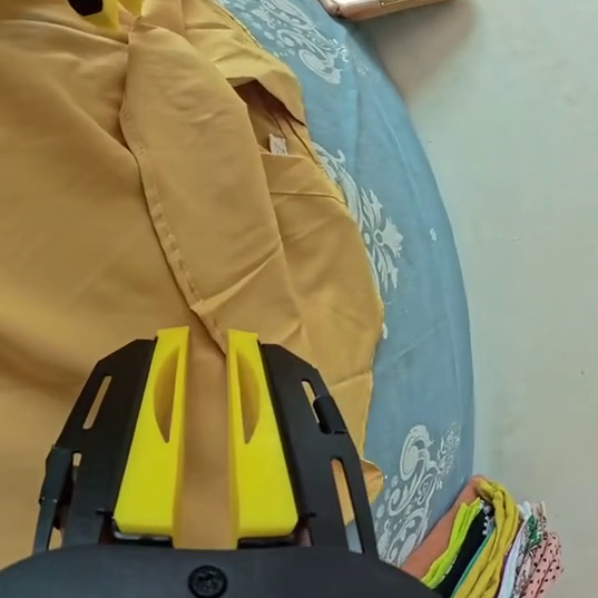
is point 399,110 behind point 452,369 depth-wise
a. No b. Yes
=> b
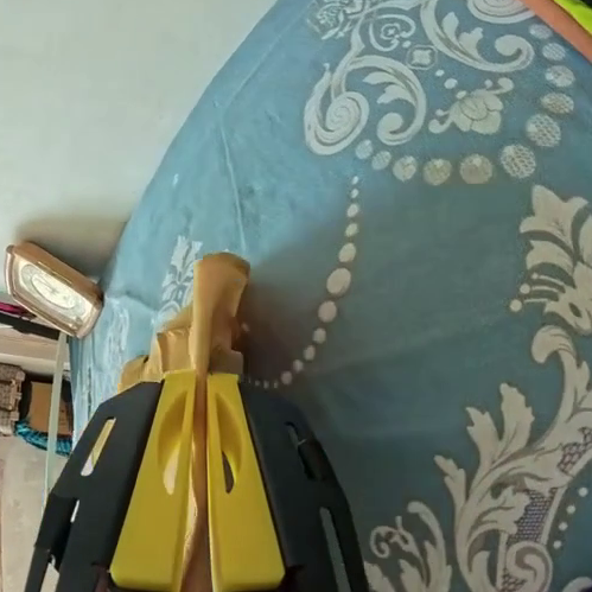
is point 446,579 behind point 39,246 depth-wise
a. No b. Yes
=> a
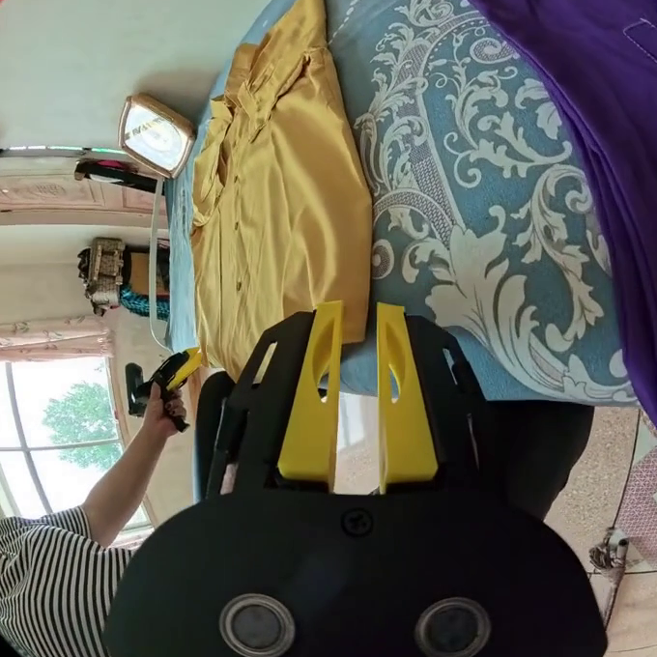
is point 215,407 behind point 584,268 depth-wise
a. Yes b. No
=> a
